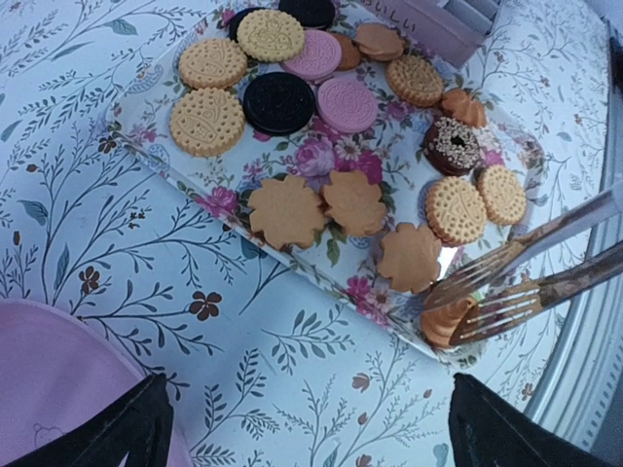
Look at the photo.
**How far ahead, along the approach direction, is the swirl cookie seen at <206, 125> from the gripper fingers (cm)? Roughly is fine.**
14 cm.

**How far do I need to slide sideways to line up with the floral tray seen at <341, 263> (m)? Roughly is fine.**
0.02 m right.

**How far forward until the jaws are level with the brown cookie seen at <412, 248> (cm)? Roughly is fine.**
11 cm.

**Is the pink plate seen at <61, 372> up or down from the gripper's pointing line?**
Down.

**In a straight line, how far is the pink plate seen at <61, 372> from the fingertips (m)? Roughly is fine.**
0.16 m.

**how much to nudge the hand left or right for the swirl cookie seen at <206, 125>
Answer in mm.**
63 mm left.

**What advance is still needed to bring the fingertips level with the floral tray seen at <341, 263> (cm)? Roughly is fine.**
11 cm.

